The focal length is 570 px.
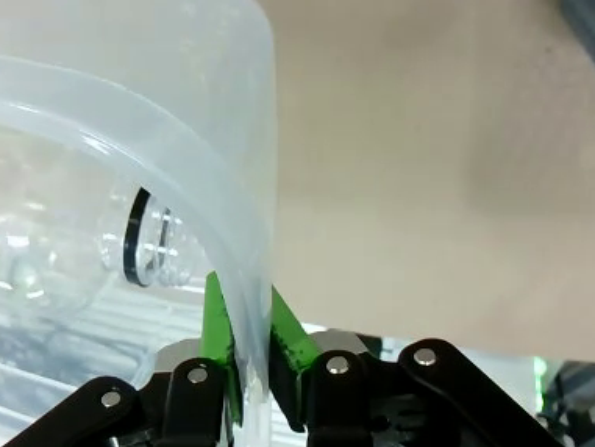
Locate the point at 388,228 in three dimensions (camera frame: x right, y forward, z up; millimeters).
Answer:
(73, 453, -5)

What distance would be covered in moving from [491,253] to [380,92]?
0.169 m

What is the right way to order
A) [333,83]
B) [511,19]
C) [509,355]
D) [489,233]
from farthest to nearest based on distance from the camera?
[509,355], [489,233], [333,83], [511,19]

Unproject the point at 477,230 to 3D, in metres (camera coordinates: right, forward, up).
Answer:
(0.145, 0.444, -0.007)

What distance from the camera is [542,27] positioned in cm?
34.3

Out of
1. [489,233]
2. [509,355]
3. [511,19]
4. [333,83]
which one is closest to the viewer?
[511,19]

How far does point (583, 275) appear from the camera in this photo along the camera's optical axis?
0.456 metres

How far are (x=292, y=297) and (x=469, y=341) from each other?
0.173 metres

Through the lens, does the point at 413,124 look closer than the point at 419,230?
Yes

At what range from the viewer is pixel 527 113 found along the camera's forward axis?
0.381 metres

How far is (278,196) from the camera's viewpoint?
1.470ft

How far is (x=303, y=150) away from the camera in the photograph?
16.63 inches

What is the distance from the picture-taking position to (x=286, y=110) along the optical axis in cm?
40.4

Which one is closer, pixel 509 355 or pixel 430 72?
pixel 430 72

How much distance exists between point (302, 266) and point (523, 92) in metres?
0.230

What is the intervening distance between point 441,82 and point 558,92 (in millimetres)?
87

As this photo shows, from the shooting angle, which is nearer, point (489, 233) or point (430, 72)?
point (430, 72)

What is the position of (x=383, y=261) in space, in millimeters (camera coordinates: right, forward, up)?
(72, 473, -32)

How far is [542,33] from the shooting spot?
34.5 cm

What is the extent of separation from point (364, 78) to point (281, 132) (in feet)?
0.242

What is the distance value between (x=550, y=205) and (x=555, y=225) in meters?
0.021

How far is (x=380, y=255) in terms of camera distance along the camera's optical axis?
47.0 cm

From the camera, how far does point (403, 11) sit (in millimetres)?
351
